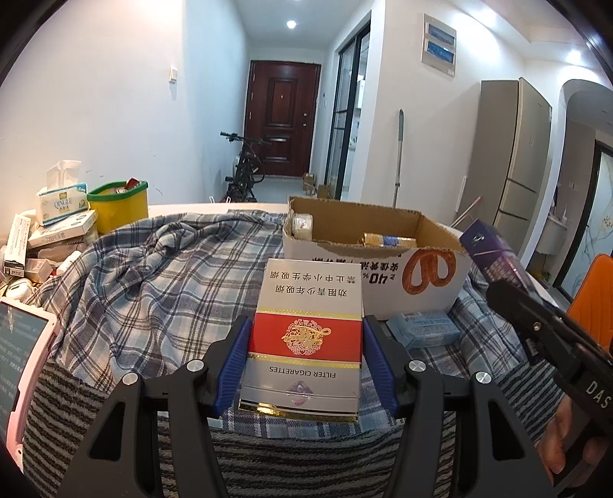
the plaid cloth at (160, 284) / point (438, 126) distance - 6.3 ft
distance from point (476, 200) to the cardboard box at (383, 253) - 6.0 ft
lens-to-cardboard box at (383, 253) distance - 0.7 ft
the plaid cloth at (160, 284) depth from viewpoint - 0.9 ft
